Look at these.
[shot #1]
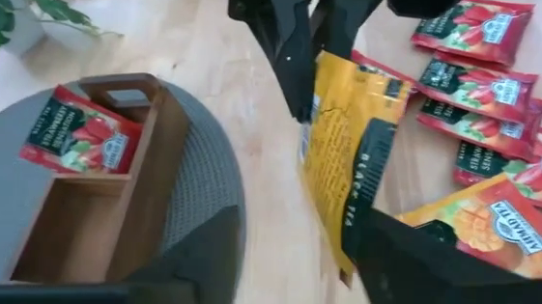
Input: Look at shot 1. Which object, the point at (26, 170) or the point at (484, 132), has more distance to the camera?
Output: point at (26, 170)
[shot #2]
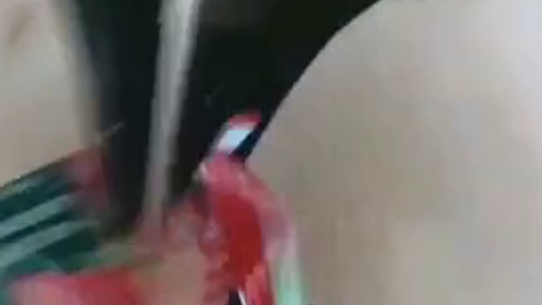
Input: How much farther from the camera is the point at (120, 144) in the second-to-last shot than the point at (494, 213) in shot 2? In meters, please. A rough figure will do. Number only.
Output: 0.08
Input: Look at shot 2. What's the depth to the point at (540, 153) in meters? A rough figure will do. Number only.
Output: 0.20
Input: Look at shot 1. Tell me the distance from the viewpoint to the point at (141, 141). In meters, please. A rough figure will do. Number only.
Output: 0.23
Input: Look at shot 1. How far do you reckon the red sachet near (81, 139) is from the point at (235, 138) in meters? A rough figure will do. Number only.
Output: 0.12
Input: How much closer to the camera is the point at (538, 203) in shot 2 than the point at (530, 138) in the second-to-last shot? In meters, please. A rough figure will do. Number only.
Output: 0.03
